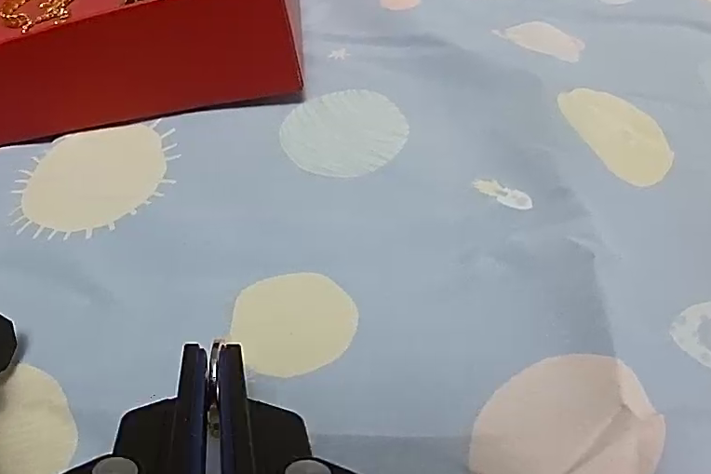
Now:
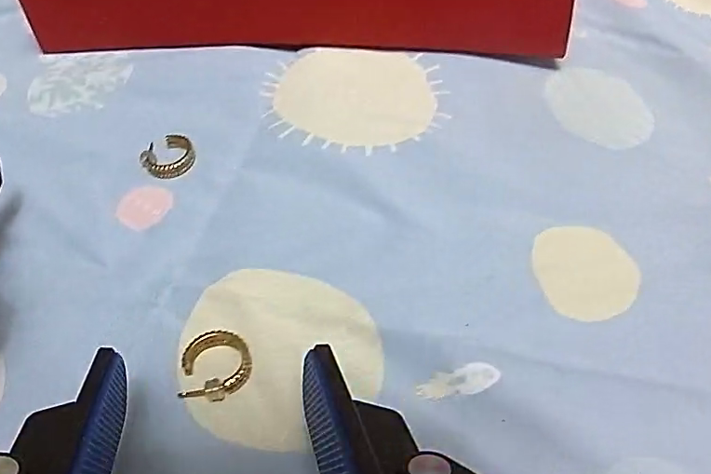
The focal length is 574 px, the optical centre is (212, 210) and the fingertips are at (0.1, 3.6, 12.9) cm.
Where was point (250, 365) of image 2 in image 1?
out of view
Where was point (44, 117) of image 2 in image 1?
out of view
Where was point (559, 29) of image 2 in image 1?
[289, 62]
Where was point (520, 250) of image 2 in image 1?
[222, 311]
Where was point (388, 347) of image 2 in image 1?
[79, 424]
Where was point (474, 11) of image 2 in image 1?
[210, 63]
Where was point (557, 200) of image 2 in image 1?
[273, 248]
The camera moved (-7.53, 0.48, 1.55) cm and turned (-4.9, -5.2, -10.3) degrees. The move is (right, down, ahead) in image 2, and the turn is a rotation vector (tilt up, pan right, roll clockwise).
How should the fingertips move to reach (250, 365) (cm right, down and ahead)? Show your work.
Same point in image 1: out of view, so can't triangulate
Estimated depth ~ 14.1 cm
Right of the camera = (x - centre x) * depth / focal length = (250 - 212) * 14.1 / 574 = 0.9 cm
Down from the camera = (y - centre y) * depth / focal length = (365 - 210) * 14.1 / 574 = 3.8 cm
Offset = (right, down, depth) - fingertips = (0.9, 3.8, 14.1) - (0.1, 3.6, 12.9) = (0.8, 0.2, 1.2) cm
Between the fingers? maybe
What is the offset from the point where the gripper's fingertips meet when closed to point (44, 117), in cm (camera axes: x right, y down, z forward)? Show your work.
Same point in image 1: out of view, so can't triangulate
Estimated depth ~ 23.2 cm
Right of the camera ~ -7.1 cm
Down from the camera ~ -3.9 cm
Offset = (right, down, depth) - fingertips = (-7.1, -3.9, 23.2) - (0.1, 3.6, 12.9) = (-7.2, -7.5, 10.3) cm
Between the fingers? no
